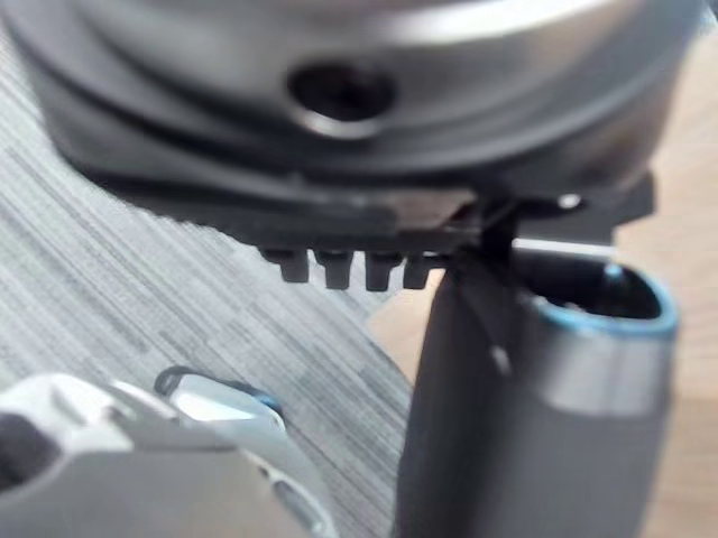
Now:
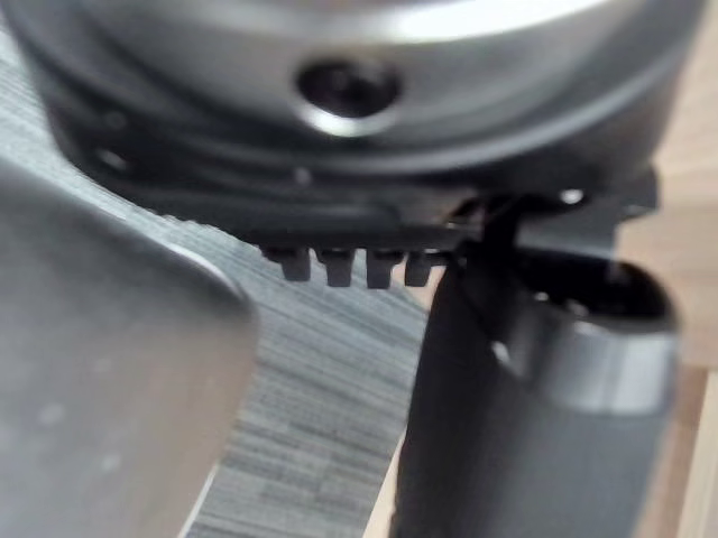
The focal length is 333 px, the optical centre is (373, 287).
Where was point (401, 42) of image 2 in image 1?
moved
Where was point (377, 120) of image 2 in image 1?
moved
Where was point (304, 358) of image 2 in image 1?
[348, 498]
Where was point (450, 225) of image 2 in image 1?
on the gripper
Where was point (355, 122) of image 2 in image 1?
moved
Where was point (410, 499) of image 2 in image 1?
on the gripper
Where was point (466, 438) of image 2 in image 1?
on the gripper
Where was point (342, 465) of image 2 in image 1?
out of view
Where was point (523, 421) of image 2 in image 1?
on the gripper
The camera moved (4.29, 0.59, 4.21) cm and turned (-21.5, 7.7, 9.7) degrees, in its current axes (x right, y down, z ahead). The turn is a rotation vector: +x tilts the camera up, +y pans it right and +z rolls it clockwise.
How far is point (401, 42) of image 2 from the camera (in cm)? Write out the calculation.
Match in image 1: it moved, so can't triangulate
Estimated depth ≈ 3.9 cm
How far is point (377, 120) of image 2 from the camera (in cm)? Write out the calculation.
Match in image 1: it moved, so can't triangulate
Estimated depth ≈ 4.5 cm
